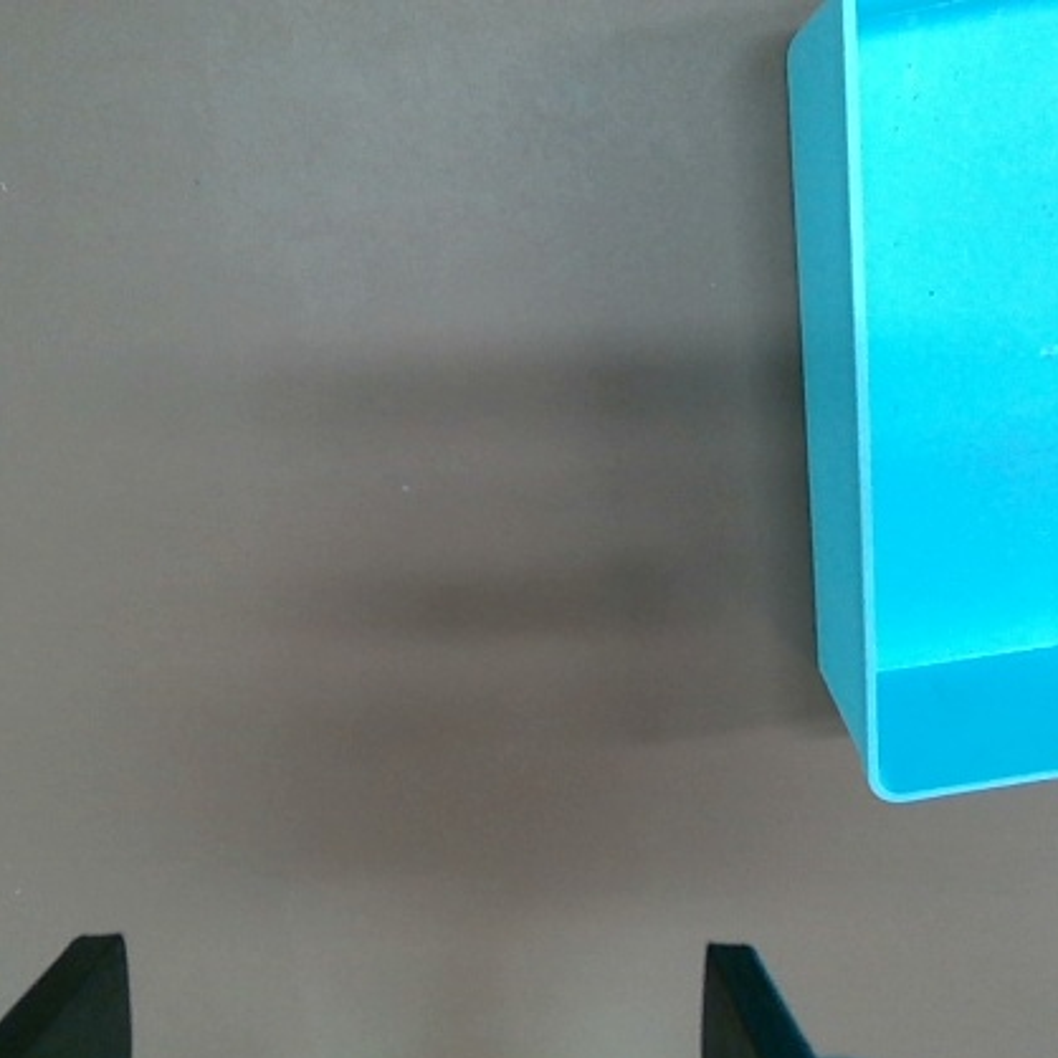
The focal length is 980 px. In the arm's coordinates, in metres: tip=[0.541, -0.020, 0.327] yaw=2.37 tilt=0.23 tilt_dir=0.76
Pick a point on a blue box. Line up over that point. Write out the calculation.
Blue box: at (1044, 188)
Spot straight below the gripper: (465, 499)
Gap right in the image ≈ 0.257 m
Gap up in the image ≈ 0.139 m
Image right, in the arm's axes = (cos(yaw), sin(yaw)) = (cos(2.37), sin(2.37)) = (-0.717, 0.697)
Image up, in the arm's axes = (-sin(yaw), cos(yaw)) = (-0.697, -0.717)
Move = gap right × image right + gap up × image up = 0.257 × (-0.717, 0.697) + 0.139 × (-0.697, -0.717) = (-0.281, 0.079) m
New position = tip + move = (0.541, -0.020) + (-0.281, 0.079) = (0.260, 0.059) m
Length of the move = √((-0.281)² + 0.079²) = 0.292 m
Lined up to begin with (within 0.02 m)? 0.292 ≥ 0.02, so no
